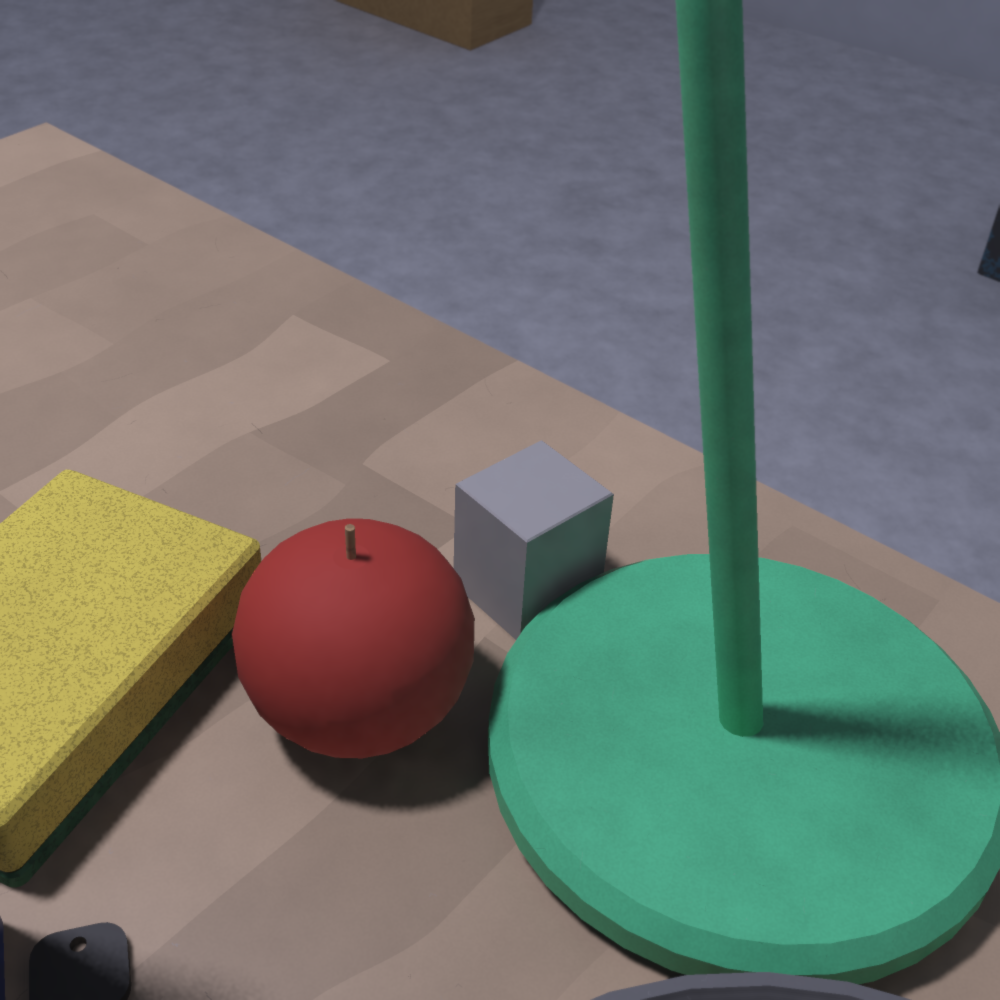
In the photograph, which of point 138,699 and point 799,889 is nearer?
point 799,889

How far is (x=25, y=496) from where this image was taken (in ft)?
1.42

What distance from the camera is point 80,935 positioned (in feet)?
1.01

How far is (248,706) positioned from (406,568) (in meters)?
0.07

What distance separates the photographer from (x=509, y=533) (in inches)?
14.47

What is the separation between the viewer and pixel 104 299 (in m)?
0.53

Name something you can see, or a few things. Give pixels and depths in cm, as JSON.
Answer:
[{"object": "block", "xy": [528, 533], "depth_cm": 36.4}]

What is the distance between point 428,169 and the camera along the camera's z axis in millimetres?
2403

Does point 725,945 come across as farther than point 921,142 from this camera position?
No

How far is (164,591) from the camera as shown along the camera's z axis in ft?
1.19

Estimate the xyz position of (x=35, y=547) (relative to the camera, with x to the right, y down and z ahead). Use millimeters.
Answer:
(-136, 14, 373)

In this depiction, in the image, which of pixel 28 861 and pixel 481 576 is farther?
pixel 481 576

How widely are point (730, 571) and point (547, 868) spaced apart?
8.7 centimetres

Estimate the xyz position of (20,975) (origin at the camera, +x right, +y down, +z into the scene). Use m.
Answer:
(-0.114, 0.113, 0.304)

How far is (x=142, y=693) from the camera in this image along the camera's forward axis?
1.129ft

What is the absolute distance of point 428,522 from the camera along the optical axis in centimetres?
43.0

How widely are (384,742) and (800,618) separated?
0.429 ft

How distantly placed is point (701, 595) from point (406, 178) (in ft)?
6.88
